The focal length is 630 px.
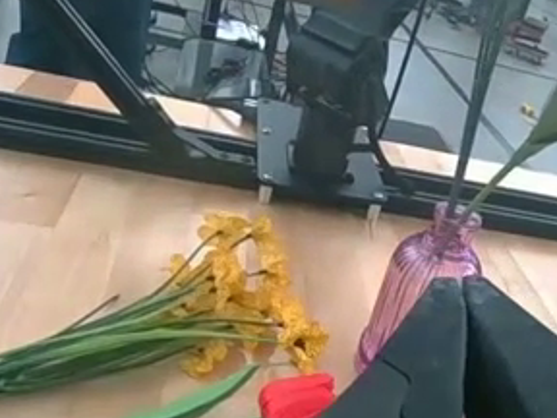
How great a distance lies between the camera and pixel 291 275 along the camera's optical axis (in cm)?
49.7

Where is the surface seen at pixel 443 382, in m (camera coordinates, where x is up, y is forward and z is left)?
(-0.019, 0.067, -0.018)

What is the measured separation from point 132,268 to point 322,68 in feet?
0.757

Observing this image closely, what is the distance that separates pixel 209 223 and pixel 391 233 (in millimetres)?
196

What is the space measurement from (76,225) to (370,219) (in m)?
0.252

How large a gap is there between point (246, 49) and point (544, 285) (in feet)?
8.842

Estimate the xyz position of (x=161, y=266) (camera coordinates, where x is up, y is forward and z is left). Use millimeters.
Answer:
(-41, 476, 82)

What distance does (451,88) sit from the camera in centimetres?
410.8

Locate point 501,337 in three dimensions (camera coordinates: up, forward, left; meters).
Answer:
(-0.016, 0.077, -0.028)

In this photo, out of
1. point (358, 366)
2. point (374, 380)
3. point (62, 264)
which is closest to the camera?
point (374, 380)

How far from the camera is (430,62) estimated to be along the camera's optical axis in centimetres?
445.5

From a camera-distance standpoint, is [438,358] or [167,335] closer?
[438,358]

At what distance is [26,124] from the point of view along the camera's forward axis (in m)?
0.583

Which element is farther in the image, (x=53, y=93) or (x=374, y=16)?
(x=53, y=93)

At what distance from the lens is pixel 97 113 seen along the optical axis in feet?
2.043

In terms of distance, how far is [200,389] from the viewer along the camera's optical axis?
37.8 cm

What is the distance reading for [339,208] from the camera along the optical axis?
604 millimetres

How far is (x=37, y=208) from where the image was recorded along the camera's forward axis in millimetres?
510

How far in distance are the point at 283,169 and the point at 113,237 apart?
17.6cm

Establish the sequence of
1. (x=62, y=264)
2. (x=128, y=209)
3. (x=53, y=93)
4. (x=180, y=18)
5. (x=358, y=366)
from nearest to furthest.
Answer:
(x=358, y=366) < (x=62, y=264) < (x=128, y=209) < (x=53, y=93) < (x=180, y=18)

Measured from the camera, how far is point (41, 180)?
54.3cm

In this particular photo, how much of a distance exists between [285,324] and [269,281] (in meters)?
0.049

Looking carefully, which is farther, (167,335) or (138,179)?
(138,179)
